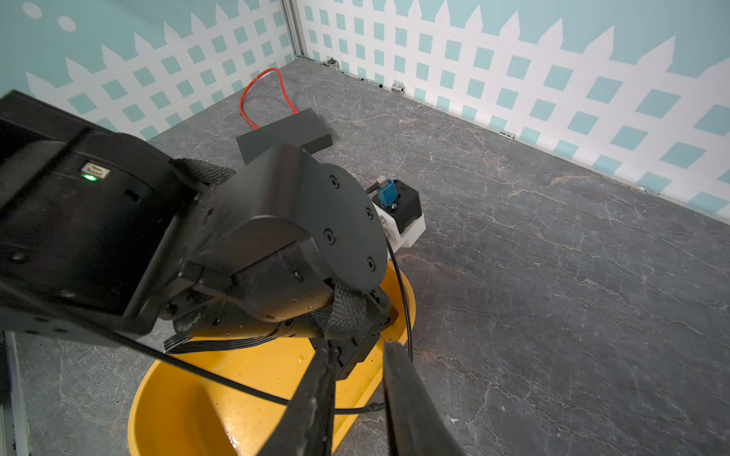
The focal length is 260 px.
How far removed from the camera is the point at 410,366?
0.084 metres

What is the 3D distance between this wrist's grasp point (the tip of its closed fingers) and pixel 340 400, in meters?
0.199

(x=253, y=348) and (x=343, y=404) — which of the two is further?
(x=253, y=348)

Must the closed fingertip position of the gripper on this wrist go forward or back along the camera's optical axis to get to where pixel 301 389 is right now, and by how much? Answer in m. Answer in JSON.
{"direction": "back", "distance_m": 0.022}

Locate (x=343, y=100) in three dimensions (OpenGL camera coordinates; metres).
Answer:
(-0.037, 0.255, -0.585)

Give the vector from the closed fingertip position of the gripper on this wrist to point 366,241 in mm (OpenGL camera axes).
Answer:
(3, 41, -27)

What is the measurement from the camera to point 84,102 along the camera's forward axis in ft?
1.649

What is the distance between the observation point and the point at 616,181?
385 millimetres

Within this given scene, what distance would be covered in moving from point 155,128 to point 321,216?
2.332 feet

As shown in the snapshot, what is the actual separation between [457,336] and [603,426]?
134 millimetres

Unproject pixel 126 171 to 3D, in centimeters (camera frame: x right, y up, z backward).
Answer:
(-11.2, 2.2, -12.2)

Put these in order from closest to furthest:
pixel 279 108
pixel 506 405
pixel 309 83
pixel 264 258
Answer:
pixel 264 258 → pixel 506 405 → pixel 279 108 → pixel 309 83

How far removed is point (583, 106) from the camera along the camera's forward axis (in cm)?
40.2

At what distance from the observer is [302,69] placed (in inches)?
27.41

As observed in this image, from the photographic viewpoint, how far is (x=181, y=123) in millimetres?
588

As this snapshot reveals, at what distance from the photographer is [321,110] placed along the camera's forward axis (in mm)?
570

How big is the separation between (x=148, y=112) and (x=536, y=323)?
0.812 meters

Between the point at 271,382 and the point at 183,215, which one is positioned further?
the point at 271,382

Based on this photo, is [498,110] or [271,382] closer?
[271,382]

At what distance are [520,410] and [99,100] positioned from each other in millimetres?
833

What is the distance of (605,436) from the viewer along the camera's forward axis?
8.89 inches

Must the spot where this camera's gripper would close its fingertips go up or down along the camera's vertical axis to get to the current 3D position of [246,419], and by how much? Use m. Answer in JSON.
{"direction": "down", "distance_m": 0.134}

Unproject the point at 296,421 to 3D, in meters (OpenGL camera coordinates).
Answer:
(-0.015, -0.046, -0.063)

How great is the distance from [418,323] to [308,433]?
0.252 meters

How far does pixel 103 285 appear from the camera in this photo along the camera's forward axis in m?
0.105

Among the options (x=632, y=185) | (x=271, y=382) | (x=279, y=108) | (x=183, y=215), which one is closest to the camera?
(x=183, y=215)

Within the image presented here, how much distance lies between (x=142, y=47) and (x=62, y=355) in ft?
1.789
